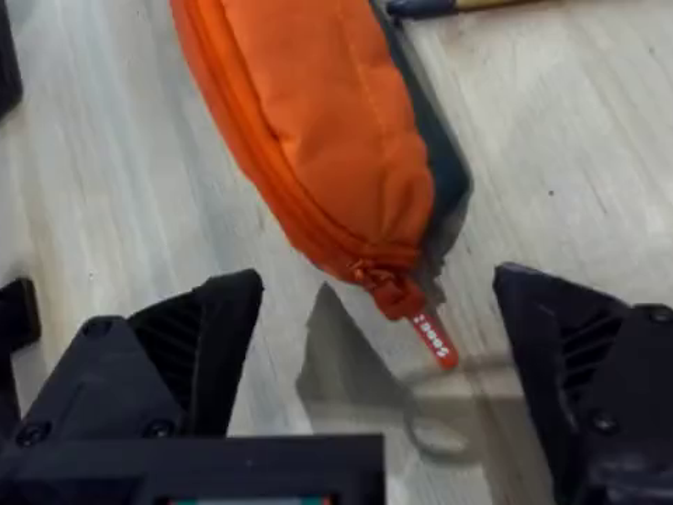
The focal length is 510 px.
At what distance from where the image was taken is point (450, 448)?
0.691 feet

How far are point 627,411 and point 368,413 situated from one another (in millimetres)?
138

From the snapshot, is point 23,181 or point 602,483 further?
point 23,181

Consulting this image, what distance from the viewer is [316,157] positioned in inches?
6.32

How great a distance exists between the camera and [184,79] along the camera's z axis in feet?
1.004

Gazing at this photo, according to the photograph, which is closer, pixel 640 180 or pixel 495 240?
pixel 640 180

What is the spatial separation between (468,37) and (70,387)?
0.639 feet

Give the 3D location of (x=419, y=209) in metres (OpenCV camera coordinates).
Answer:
(0.031, -0.016, 0.188)

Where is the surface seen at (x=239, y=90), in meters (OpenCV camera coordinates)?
(-0.029, -0.049, 0.158)

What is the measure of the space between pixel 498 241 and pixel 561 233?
2.5cm

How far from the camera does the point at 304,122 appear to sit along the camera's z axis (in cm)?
16.0

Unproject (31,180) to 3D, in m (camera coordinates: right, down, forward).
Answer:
(-0.215, -0.051, 0.380)

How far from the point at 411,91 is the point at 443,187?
1.88 inches

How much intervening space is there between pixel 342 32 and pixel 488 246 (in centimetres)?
10.0

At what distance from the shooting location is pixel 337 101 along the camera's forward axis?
0.170 metres

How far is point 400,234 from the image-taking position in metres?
0.186

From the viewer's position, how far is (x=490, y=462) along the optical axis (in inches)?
7.95

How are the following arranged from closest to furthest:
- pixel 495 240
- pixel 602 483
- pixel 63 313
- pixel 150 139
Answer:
pixel 602 483 < pixel 495 240 < pixel 150 139 < pixel 63 313

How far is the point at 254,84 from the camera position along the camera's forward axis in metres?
0.160

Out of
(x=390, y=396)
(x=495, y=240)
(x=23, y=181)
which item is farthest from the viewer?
(x=23, y=181)

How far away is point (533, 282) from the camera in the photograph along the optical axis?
0.165 meters

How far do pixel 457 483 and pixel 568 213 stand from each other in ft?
0.386
